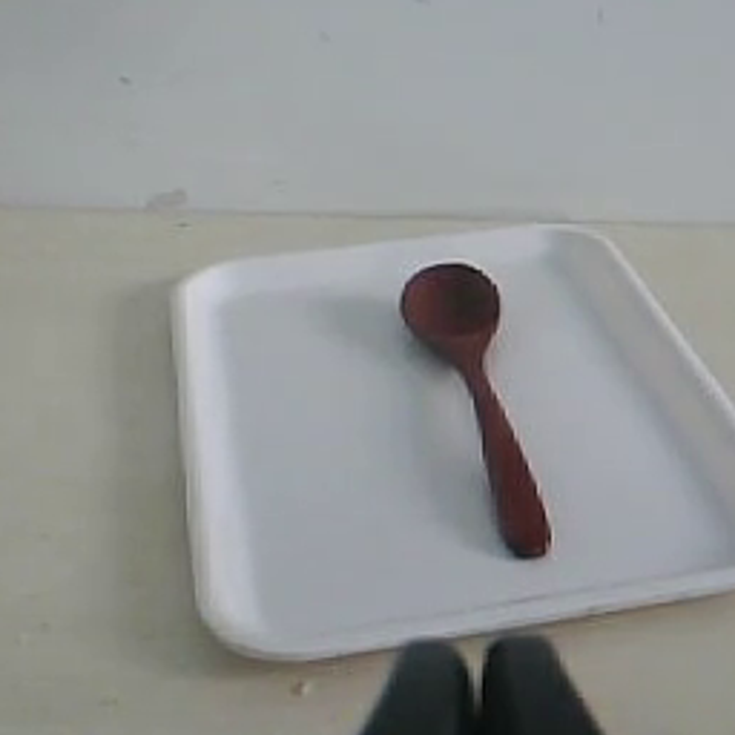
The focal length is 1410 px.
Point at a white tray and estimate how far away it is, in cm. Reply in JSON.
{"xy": [334, 472], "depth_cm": 49.9}
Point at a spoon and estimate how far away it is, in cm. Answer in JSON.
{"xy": [449, 305], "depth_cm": 57.5}
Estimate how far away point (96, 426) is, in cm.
52.9
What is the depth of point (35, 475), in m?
0.502
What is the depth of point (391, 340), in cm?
57.9
